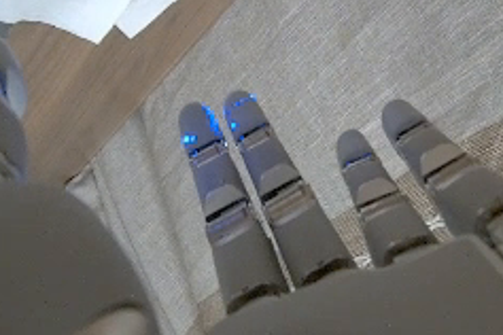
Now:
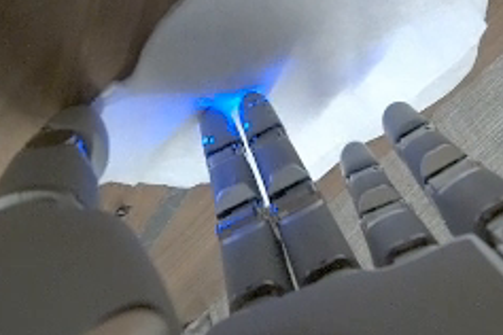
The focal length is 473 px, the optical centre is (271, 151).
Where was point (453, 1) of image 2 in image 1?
out of view
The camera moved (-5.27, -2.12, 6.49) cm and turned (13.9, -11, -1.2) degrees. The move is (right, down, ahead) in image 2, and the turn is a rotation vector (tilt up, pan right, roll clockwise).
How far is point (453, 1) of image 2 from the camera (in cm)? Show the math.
Match in image 1: out of view, so can't triangulate
Depth by eye ≈ 19.5 cm
